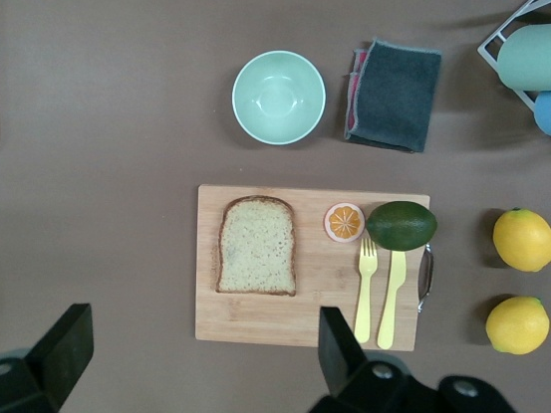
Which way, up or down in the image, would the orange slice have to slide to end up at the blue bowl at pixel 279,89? up
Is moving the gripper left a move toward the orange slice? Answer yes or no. no
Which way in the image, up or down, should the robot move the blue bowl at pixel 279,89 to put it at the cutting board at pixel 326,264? down
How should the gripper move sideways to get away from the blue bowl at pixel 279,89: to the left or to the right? left
